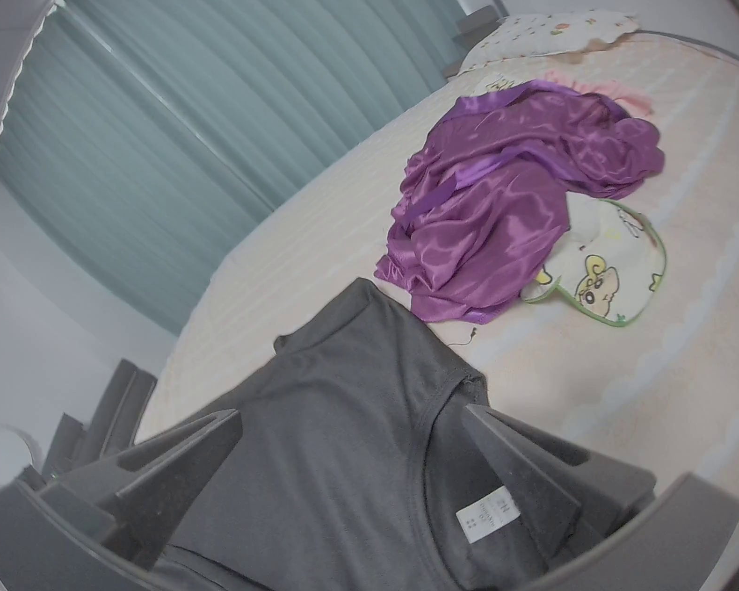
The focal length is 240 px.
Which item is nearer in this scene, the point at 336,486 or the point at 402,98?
the point at 336,486

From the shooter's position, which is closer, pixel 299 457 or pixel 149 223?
pixel 299 457

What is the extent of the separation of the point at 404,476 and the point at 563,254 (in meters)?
0.180

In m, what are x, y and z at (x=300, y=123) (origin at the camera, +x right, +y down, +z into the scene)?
(-0.366, -0.961, 1.140)

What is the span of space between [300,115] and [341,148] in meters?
0.302

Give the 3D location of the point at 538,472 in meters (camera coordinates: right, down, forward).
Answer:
(0.046, 0.046, 0.049)

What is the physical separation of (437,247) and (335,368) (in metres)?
0.146

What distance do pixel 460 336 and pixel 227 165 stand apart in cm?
156.2

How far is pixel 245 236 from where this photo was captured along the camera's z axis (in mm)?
1503

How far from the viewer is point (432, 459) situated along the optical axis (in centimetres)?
13.8

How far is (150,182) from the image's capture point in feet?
3.637

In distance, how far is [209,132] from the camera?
103.7 cm

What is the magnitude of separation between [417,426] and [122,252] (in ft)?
7.542

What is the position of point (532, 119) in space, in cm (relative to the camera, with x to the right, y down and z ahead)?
(17.3, -18.0, 19.3)

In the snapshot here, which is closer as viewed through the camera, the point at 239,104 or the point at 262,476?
the point at 262,476

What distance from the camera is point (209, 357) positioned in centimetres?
46.4

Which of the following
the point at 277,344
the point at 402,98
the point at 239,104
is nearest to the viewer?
the point at 277,344

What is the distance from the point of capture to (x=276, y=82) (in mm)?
972

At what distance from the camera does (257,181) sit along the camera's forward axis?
4.211 ft

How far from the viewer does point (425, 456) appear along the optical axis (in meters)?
0.142

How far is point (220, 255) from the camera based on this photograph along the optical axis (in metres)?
1.554

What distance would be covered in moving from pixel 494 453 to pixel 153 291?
7.897 ft

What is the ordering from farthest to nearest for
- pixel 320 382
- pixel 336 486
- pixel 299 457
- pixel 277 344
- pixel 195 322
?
pixel 195 322
pixel 277 344
pixel 320 382
pixel 299 457
pixel 336 486
